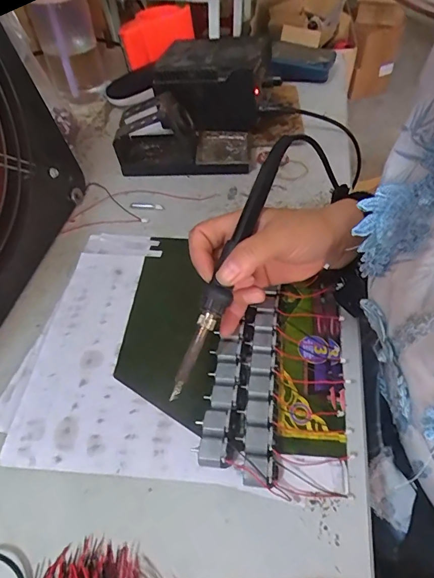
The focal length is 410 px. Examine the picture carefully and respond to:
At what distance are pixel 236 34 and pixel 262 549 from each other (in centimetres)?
191.1

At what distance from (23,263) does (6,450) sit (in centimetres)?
17.7

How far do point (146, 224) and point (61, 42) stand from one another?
0.32 m

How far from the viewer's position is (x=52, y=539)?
262 mm

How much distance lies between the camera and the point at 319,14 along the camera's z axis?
1.79 meters

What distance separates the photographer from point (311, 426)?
0.30m

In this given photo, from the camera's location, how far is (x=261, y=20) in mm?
1830

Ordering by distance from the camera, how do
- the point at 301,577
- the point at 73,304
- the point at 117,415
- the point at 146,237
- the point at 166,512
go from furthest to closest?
the point at 146,237 > the point at 73,304 > the point at 117,415 > the point at 166,512 > the point at 301,577

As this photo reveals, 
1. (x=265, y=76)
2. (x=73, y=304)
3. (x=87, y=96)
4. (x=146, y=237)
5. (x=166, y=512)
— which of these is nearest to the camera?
(x=166, y=512)

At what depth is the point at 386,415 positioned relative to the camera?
14.82 inches

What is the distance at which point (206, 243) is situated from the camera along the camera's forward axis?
0.992ft

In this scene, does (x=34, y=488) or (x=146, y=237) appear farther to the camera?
(x=146, y=237)

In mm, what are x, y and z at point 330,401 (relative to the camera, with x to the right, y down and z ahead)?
(87, 86, 310)

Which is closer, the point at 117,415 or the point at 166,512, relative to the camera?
the point at 166,512

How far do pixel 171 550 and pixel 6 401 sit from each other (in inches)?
6.69

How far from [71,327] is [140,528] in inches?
6.90

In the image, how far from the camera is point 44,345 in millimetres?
351

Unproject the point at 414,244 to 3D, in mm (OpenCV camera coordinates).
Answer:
(115, -26, 237)

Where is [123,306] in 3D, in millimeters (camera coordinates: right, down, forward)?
(-87, 16, 378)

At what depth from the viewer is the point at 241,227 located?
0.975 ft

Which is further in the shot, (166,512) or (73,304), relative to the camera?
(73,304)

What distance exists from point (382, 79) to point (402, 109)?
0.18m

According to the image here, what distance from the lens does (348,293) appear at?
353mm
